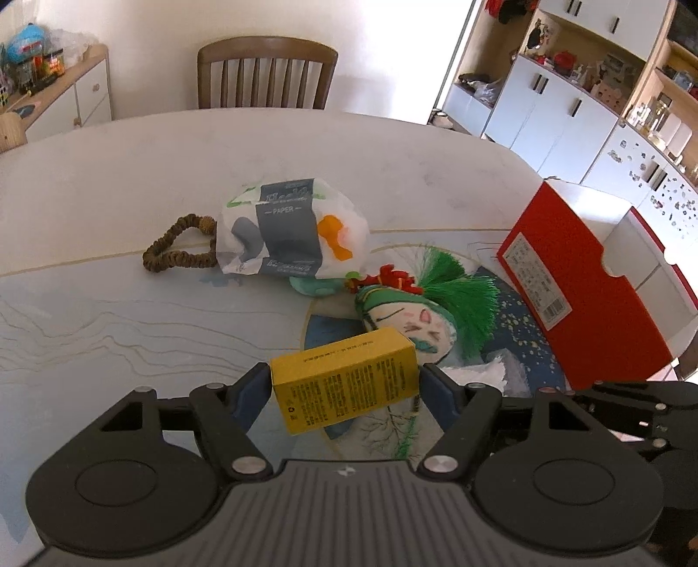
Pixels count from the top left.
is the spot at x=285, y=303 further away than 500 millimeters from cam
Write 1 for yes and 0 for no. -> 0
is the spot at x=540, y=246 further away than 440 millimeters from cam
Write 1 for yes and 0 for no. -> 0
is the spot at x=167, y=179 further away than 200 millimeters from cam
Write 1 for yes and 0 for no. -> 1
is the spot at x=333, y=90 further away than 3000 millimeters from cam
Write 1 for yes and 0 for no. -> 0
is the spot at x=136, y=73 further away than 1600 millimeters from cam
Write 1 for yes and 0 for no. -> 0
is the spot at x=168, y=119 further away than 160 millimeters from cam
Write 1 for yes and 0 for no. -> 1
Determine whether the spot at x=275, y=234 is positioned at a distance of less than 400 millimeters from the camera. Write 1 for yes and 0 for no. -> 1
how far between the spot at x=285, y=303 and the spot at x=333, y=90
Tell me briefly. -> About 1124 millimeters, straight-line.
